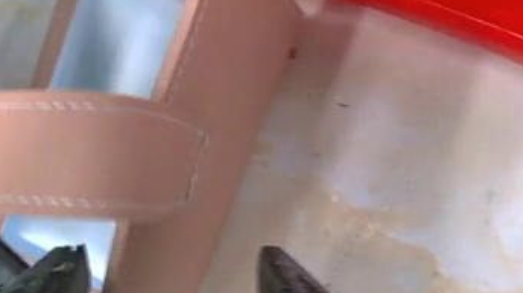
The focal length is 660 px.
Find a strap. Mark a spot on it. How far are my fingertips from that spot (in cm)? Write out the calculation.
Where the fingertips would meet: pixel (168, 260), depth ≈ 14.9 cm
Strap: pixel (79, 154), depth ≈ 10.8 cm
Ahead = object depth − fingertip depth = 10.8 − 14.9 = -4.1 cm
Right of the fingertips ≈ -1.3 cm
Down from the fingertips ≈ -2.3 cm
Straight-line distance = √(ahead² + right² + down²) = √((-4.1)² + (-1.3)² + (-2.3)²) = 4.9 cm
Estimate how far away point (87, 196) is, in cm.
10.9
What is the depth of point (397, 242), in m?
0.18
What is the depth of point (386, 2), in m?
0.16
